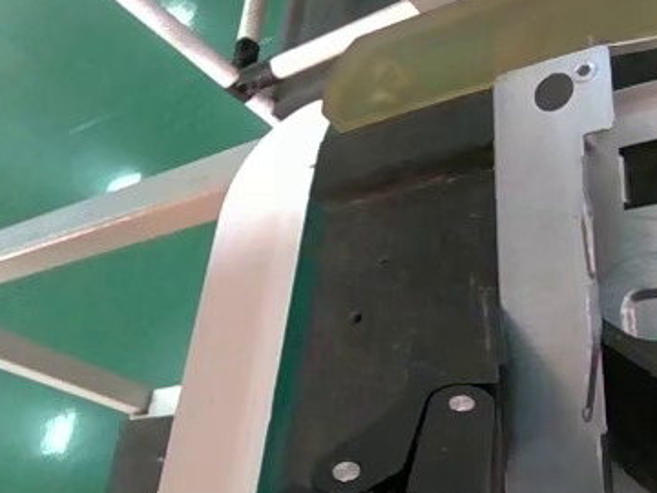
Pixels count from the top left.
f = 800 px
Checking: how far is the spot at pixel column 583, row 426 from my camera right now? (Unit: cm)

13.4 centimetres

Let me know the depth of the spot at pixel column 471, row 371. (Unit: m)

0.131 metres

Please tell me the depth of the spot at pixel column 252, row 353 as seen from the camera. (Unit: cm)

29.4 centimetres

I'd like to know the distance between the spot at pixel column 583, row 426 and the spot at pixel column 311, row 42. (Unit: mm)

869 millimetres

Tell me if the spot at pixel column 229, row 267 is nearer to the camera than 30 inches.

Yep

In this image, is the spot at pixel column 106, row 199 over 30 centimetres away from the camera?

Yep

